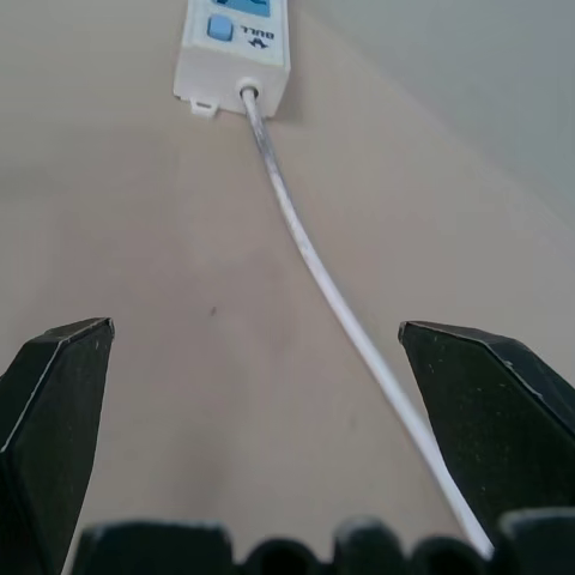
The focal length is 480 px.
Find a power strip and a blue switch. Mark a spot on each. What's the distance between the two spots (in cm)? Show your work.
Power strip: at (235, 50), depth ≈ 24.4 cm
Blue switch: at (219, 24), depth ≈ 24.6 cm
Offset across the image ≈ 1.7 cm
Depth offset = 24.6 - 24.4 = 0.2 cm
Straight-line distance = √(offset across the image² + depth offset²) = √(1.7² + 0.2²) = 1.7 cm
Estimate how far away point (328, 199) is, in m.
0.24
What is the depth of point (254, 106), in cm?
25.5
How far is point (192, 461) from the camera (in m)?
0.15
